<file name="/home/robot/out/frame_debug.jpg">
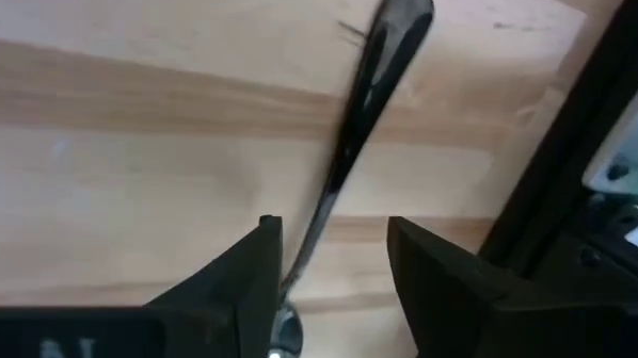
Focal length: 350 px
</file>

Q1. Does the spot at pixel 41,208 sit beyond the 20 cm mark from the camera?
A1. No

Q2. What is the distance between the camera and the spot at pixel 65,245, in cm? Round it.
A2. 10

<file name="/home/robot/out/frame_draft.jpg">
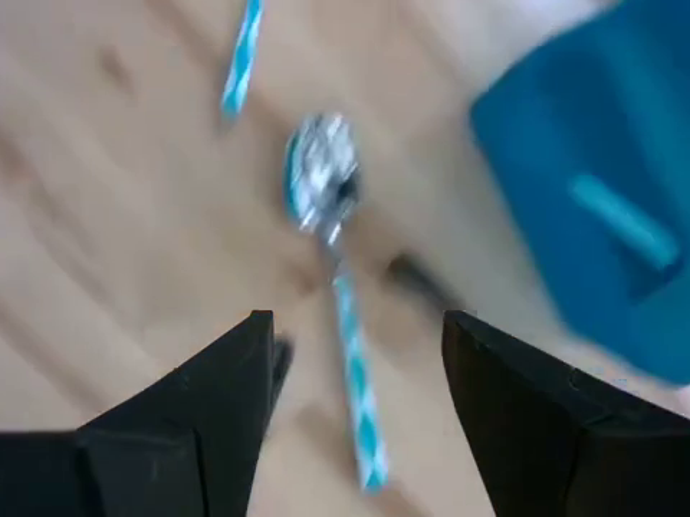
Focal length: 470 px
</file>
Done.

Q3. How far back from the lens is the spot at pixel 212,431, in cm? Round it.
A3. 6

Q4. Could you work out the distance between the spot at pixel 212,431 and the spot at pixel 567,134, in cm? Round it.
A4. 30

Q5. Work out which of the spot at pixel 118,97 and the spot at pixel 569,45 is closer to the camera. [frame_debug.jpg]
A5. spot at pixel 118,97

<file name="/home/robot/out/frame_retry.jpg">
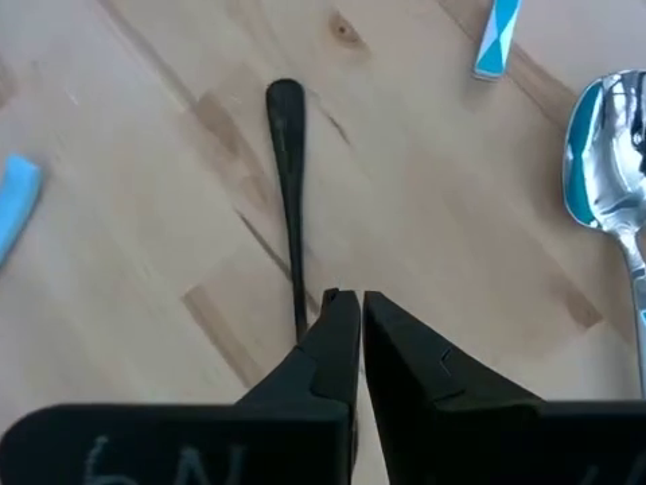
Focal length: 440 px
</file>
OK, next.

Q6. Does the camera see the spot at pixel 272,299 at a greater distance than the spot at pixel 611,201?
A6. Yes

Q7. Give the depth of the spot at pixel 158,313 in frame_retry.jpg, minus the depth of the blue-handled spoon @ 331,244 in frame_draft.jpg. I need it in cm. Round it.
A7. -7

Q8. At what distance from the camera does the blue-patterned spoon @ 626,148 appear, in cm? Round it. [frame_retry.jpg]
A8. 15

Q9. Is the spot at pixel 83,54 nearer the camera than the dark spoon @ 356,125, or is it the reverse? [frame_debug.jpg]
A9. spot at pixel 83,54

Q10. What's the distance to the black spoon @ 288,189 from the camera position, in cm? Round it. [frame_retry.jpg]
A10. 18

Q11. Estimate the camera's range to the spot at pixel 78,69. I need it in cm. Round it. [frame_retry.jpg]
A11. 20

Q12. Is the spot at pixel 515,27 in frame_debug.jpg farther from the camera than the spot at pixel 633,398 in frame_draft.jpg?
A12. Yes

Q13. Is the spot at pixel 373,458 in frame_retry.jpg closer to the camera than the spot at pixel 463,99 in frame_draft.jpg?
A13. Yes

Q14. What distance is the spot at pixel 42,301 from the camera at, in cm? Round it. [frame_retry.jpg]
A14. 20

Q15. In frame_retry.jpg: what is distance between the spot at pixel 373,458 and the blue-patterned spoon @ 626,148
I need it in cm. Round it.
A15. 15

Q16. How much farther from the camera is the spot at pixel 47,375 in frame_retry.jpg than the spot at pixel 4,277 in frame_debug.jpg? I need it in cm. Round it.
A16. 10

